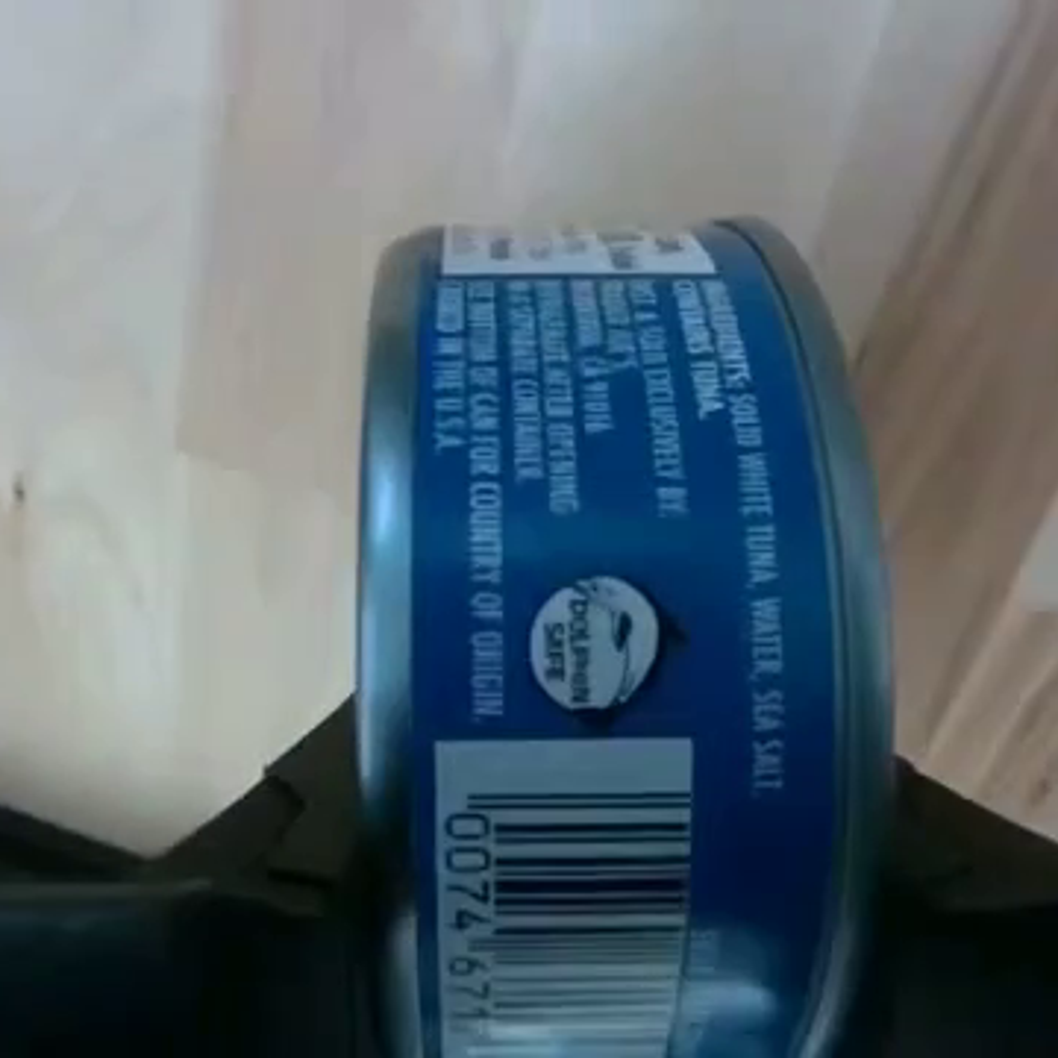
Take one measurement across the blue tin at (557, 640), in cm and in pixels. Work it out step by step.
Real size ≈ 3.8 cm
Opposite edges: (361, 643), (887, 636)
Apparent size = √((887 - 361)² + (643 - 636)²) = 526 px
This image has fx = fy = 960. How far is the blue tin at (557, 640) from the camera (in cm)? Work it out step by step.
Distance from the camera = focal length × real size / apparent size = 960 × 3.8 / 526 = 6.9 cm
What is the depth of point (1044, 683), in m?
0.146
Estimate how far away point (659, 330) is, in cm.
7.6
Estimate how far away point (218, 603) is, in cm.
17.6
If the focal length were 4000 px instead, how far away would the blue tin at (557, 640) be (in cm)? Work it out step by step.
Distance from the camera = focal length × real size / apparent size = 4000 × 3.8 / 526 = 28.9 cm
